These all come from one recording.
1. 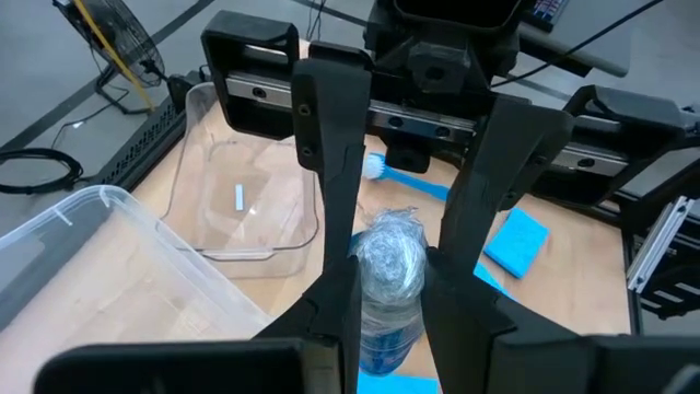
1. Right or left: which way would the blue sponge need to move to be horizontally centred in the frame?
left
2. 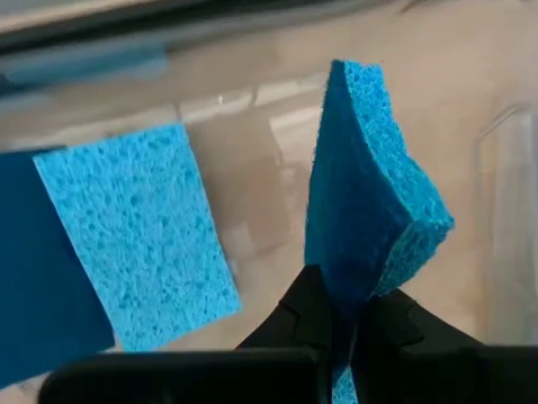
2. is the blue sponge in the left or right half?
left
